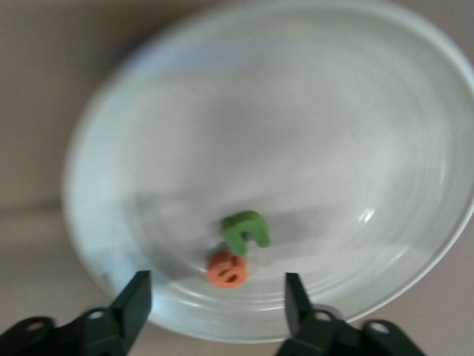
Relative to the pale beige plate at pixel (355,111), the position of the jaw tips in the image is lower.
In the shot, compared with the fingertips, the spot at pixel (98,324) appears lower.
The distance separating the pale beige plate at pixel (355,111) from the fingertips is 11.7 cm.
